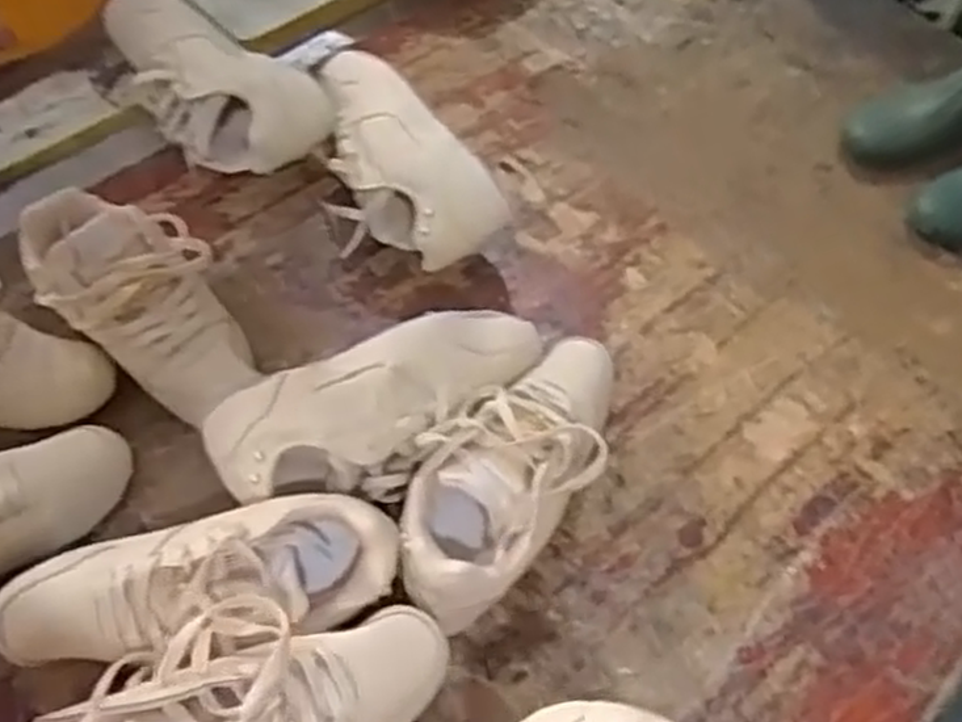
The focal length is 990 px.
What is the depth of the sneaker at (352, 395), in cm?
73.1
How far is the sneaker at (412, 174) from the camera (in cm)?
85.4
